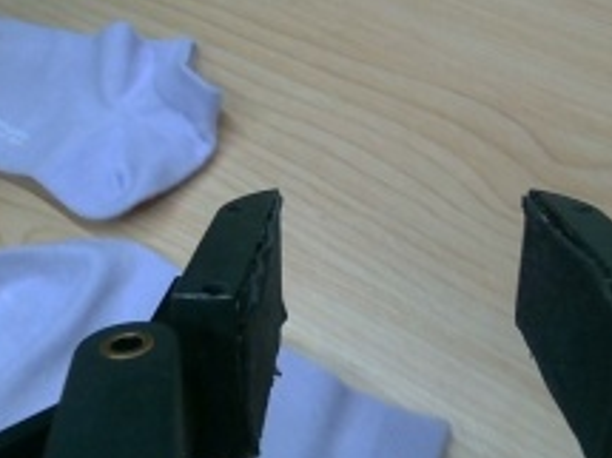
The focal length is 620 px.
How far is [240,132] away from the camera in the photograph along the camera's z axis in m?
0.238

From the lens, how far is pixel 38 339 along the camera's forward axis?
200 mm

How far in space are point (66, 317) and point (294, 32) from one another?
148 mm

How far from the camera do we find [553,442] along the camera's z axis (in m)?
0.153

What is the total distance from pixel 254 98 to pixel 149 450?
0.672ft

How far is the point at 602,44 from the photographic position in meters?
0.227

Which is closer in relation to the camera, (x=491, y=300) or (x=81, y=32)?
(x=491, y=300)

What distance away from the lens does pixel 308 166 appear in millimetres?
221

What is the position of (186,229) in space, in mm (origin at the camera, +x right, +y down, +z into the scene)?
(-40, 0, 215)

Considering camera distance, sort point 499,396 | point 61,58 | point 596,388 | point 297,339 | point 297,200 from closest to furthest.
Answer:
point 596,388
point 499,396
point 297,339
point 297,200
point 61,58

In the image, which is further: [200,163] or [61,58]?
[61,58]

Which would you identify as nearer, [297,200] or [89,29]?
[297,200]

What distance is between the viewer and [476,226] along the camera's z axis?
0.193 meters

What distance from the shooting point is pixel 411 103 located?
22.9cm

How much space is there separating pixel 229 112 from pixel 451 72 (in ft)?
0.290

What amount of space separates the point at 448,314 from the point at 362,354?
0.027 metres

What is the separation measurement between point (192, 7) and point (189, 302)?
0.250 meters

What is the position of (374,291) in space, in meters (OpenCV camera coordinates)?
(0.021, 0.019, 0.187)

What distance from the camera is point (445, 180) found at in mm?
205

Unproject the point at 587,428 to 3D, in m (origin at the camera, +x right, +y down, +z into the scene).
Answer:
(0.036, 0.025, 0.077)

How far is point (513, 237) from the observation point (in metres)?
0.188

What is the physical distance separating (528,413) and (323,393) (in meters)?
0.054

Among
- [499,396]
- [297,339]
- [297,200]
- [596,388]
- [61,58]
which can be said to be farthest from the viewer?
[61,58]
